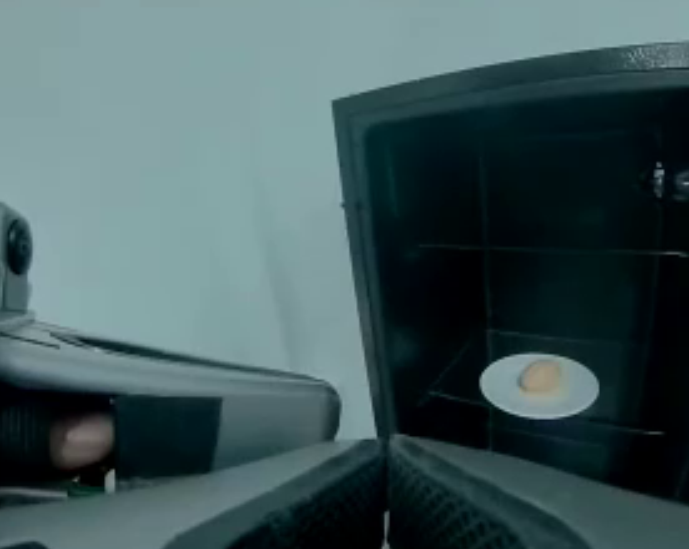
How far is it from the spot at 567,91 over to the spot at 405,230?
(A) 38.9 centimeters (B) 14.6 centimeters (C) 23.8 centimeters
(C)
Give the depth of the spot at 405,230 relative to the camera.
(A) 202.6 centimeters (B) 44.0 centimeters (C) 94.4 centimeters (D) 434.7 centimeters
(B)
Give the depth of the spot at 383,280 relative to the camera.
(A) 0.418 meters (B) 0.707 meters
(A)
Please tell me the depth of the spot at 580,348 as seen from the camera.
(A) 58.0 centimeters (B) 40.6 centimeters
(A)
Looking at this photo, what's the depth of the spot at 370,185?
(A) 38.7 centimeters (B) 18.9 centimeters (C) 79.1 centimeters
(A)
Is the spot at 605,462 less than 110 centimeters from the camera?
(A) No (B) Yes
(B)
